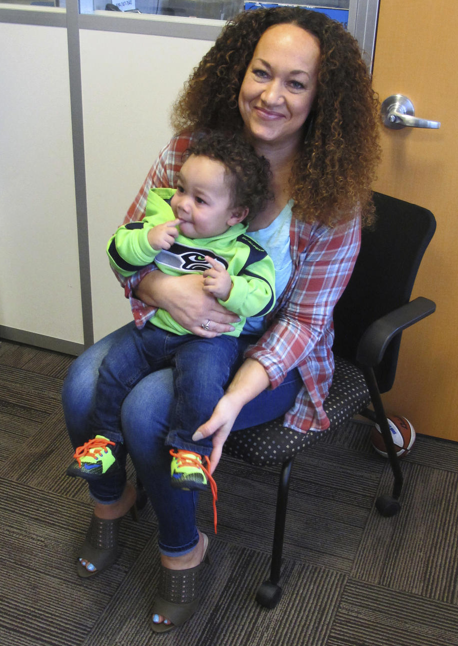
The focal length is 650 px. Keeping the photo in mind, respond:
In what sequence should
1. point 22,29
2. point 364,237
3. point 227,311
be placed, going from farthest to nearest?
point 22,29 → point 364,237 → point 227,311

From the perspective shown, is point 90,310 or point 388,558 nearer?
point 388,558

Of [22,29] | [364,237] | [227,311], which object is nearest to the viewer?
[227,311]

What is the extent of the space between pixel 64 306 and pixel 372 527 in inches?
53.3

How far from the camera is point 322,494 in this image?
6.32 ft

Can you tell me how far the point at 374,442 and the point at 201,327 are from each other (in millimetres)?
950

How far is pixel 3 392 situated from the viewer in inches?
90.9

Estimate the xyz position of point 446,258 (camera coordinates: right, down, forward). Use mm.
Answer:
(630, -186, 1889)

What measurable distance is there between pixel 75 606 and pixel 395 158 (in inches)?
56.6

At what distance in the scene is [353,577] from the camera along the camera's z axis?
1.66 meters

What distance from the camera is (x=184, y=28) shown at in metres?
1.88

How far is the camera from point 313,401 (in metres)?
1.44

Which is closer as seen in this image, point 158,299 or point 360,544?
point 158,299

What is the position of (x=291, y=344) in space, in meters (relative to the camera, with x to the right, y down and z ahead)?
(0.13, 0.05, 1.40)

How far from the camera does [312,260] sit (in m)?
1.43

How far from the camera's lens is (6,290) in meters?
2.52

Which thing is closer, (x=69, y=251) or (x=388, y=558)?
(x=388, y=558)

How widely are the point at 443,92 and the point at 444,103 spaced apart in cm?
3

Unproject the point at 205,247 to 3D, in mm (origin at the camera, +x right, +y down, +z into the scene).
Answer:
(-50, -161, 1387)

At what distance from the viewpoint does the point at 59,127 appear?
2.14 m

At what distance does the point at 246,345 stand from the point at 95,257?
99cm

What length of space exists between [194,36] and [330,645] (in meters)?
1.65

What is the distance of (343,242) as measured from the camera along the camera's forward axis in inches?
55.7
